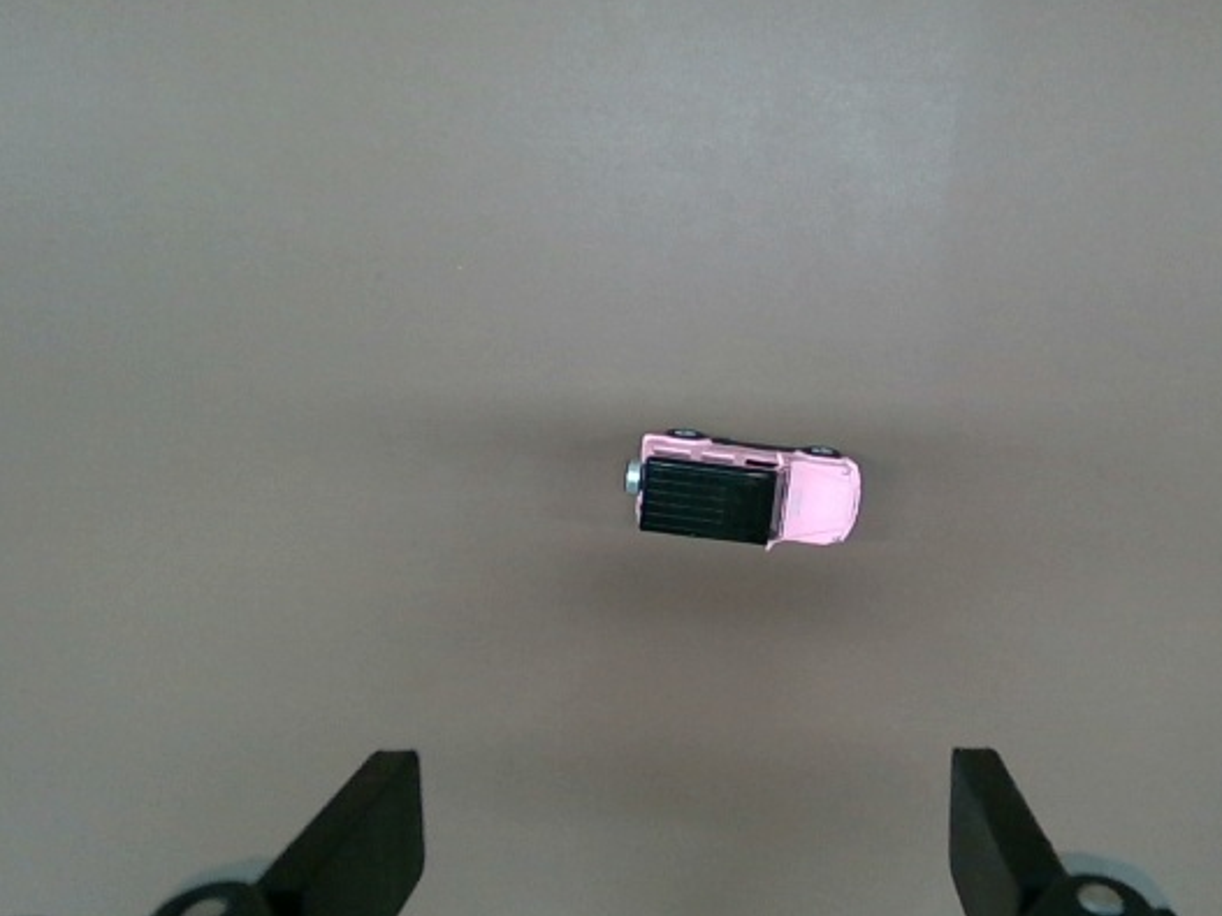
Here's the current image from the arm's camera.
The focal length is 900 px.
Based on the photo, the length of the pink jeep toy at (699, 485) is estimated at 13 centimeters.
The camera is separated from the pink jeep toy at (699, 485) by 48 centimeters.
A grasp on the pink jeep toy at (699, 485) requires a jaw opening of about 5 centimeters.
